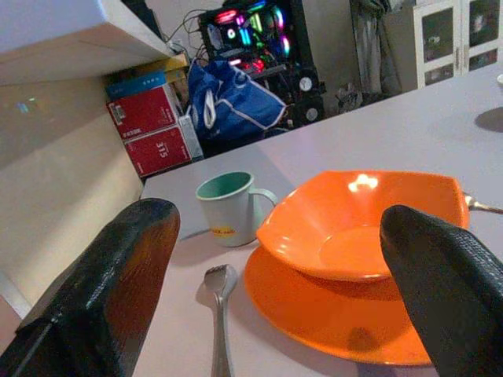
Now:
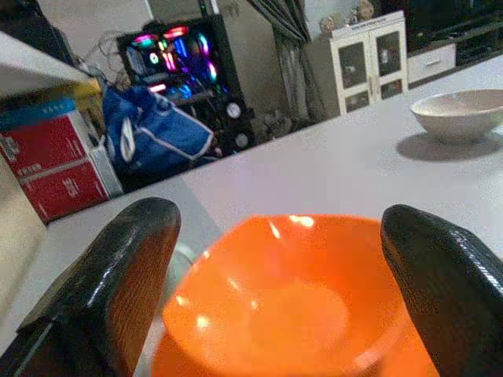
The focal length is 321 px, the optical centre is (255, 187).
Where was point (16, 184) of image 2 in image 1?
[121, 145]
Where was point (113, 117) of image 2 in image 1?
[198, 89]
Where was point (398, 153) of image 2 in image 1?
[478, 126]
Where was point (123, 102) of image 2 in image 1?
[207, 75]
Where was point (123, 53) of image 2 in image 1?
[204, 30]
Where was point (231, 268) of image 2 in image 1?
[306, 210]
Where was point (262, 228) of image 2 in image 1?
[334, 180]
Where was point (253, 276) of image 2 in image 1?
[325, 219]
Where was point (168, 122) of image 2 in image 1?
[245, 94]
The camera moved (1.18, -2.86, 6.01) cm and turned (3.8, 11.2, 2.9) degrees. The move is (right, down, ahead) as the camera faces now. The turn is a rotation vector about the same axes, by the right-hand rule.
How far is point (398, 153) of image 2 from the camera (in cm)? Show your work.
Match in image 1: (478, 126)
Lens distortion: small
With the camera's turn undone = (478, 126) rotated by (-3.8, -11.2, -2.9) degrees = (391, 145)
Disparity in y = 145 − 153 = -8 px, too small to triangulate
Depth by eye ≈ 56.7 cm
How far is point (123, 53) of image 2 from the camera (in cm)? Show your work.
Match in image 1: (204, 30)
Lens distortion: small
With the camera's turn undone = (204, 30) rotated by (-3.8, -11.2, -2.9) degrees = (132, 52)
Disparity in x = 132 − 123 = 9 px, too small to triangulate
Depth by eye ≈ 112.0 cm
